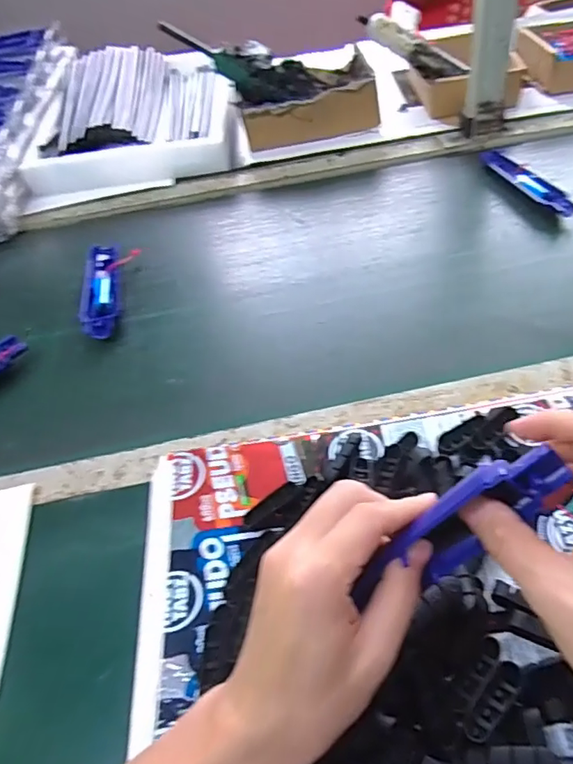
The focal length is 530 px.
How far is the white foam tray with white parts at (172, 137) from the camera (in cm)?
85.9
